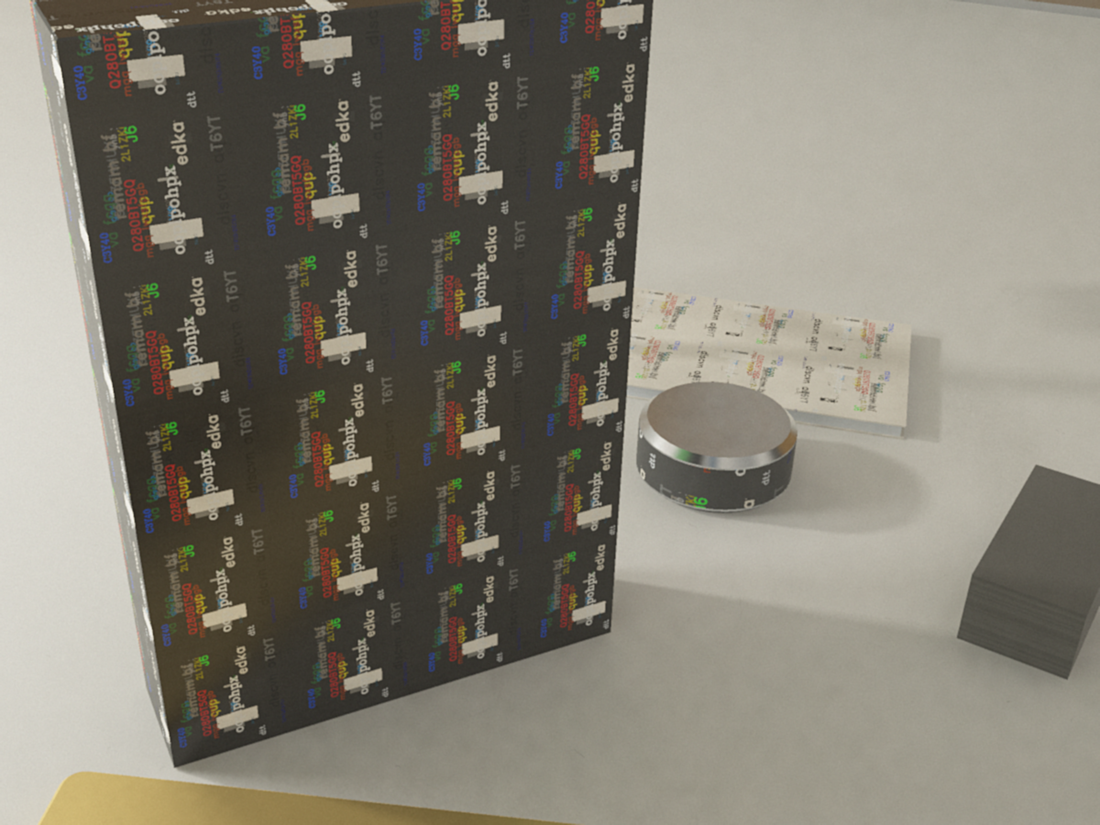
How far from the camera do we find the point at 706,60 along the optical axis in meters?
1.386

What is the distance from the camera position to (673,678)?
0.612 meters

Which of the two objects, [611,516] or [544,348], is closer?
[544,348]

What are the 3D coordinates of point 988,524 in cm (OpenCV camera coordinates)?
(23.0, 5.9, 71.9)

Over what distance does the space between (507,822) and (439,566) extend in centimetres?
10.7

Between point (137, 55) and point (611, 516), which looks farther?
point (611, 516)

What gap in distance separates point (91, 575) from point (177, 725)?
144mm

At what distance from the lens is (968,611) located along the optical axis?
631 millimetres

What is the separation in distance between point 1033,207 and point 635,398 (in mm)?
453

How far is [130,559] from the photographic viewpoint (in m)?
0.535

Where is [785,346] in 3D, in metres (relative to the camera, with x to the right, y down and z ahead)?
(0.147, -0.041, 0.858)

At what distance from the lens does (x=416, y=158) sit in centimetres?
47.2

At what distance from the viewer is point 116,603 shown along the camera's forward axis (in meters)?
0.645

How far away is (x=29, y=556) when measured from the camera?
67.3 centimetres

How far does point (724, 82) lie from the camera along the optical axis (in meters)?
1.328

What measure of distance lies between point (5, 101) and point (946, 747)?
3.313 ft

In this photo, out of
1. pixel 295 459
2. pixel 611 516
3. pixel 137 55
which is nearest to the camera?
pixel 137 55
